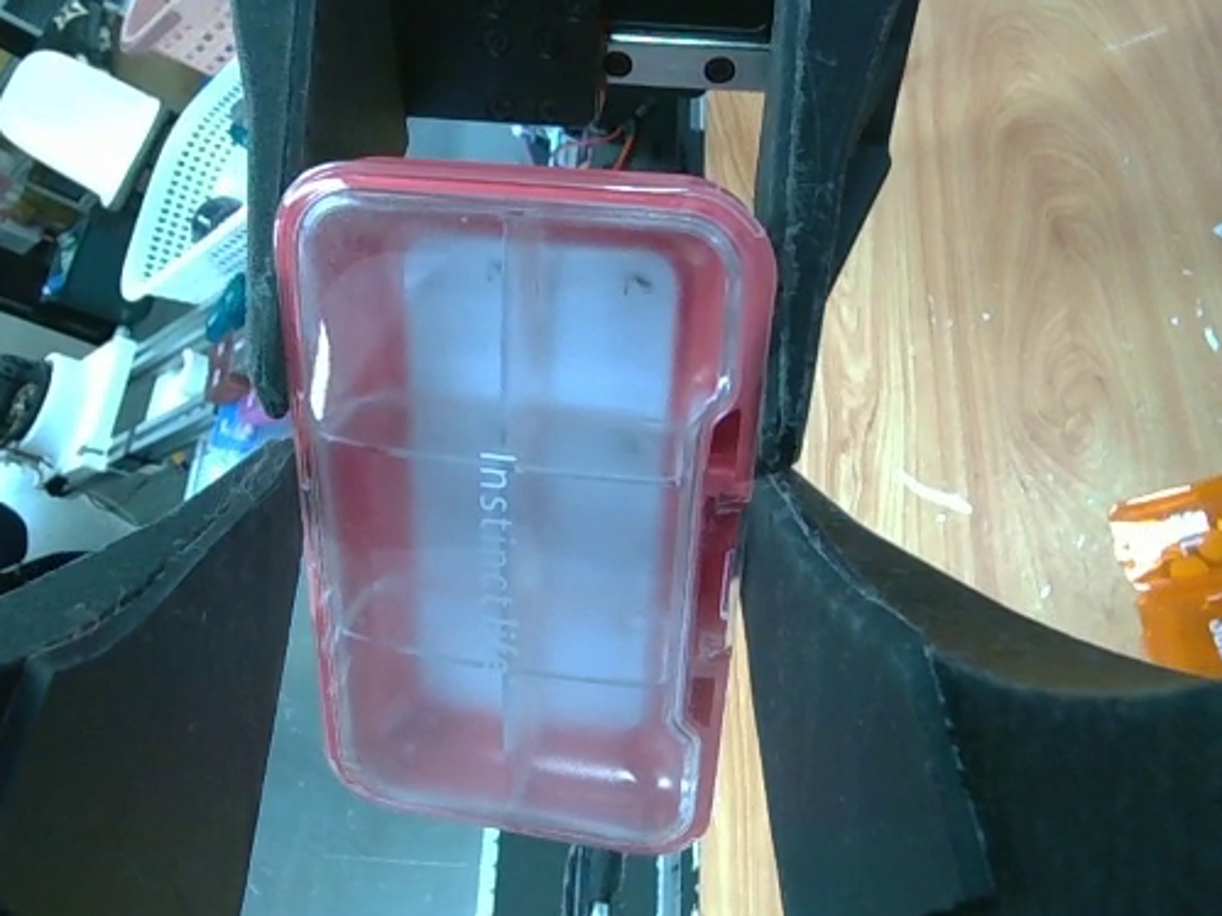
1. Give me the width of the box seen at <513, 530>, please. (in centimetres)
6.2 cm
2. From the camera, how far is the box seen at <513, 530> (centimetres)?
13.3 cm
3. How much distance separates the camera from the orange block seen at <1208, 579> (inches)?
10.7 in
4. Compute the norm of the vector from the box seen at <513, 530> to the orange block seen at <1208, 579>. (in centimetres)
23.9 cm
